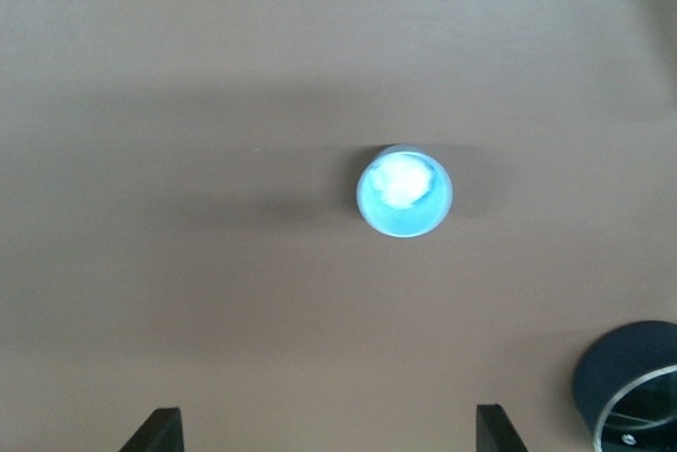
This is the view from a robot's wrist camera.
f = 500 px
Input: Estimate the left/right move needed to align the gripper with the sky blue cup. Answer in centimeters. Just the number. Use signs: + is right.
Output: +6.1
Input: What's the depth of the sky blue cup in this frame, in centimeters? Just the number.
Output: 47.4
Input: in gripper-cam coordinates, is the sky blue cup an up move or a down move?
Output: up
